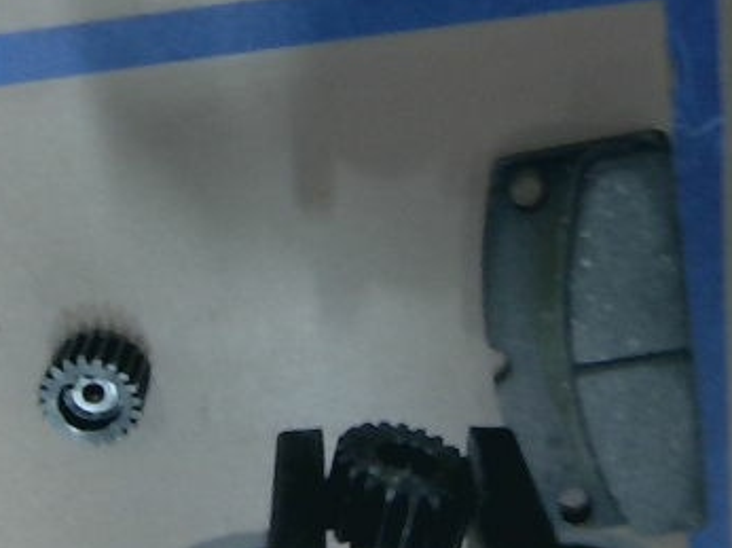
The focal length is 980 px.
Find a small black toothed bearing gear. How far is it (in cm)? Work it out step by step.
Pixel: (400, 485)
Edge pixels: (328, 478), (470, 514)
Size in pixels = sqrt((470 - 328)^2 + (514 - 478)^2) = 146 px
True size: about 2.0 cm
Distance from the camera = focal length * true size / size in pixels = 980 * 2.0 / 146 = 13.4 cm
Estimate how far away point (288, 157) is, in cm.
19.6
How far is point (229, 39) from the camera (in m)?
0.188
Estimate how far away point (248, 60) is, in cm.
19.0
